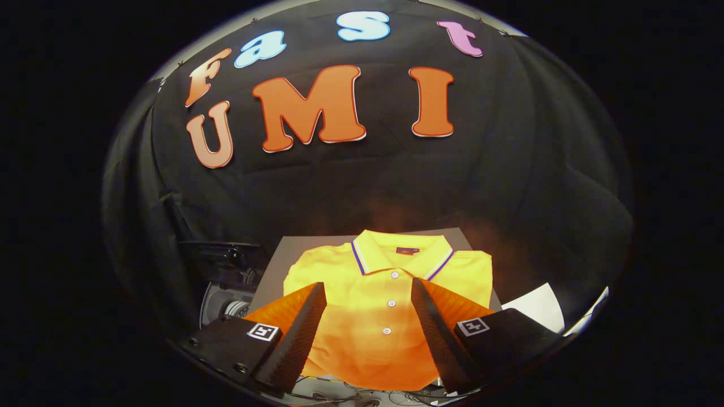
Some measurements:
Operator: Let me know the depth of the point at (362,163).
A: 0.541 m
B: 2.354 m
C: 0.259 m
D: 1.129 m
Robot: A
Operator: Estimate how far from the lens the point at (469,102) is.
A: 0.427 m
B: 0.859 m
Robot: A
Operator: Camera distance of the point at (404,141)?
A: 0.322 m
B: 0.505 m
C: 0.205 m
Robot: B
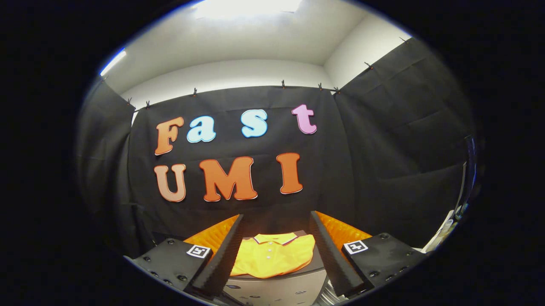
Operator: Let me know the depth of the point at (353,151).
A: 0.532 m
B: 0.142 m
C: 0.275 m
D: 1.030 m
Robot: D
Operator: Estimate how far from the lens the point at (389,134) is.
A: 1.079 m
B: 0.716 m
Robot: B
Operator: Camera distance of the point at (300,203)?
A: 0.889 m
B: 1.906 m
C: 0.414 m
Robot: A
